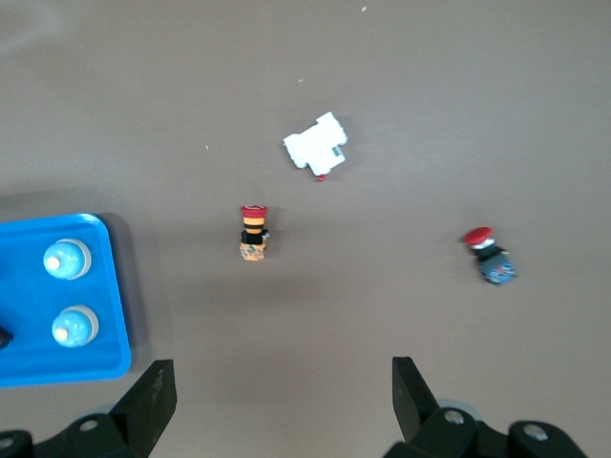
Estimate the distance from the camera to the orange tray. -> not in view
Distance of the surface at (x=443, y=345) from the lens? -> about 55.5 centimetres
How far does the camera sit from the tray? -> about 55.9 centimetres
